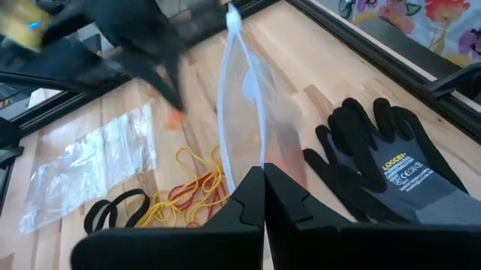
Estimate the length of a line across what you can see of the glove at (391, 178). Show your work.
Physical span ≈ 12.5 cm
Edges: (352, 213), (433, 144)
Span in the image = √((433 − 352)² + (213 − 144)²) = 106 px
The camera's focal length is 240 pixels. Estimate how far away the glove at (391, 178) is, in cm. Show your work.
Depth = focal length × physical span ÷ span in the image = 240 × 12.5 ÷ 106 = 28.3 cm
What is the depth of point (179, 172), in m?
0.394
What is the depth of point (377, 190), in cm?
28.2
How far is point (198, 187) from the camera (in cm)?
36.5
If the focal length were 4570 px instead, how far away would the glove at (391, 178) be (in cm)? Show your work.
Depth = focal length × physical span ÷ span in the image = 4570 × 12.5 ÷ 106 = 538.9 cm
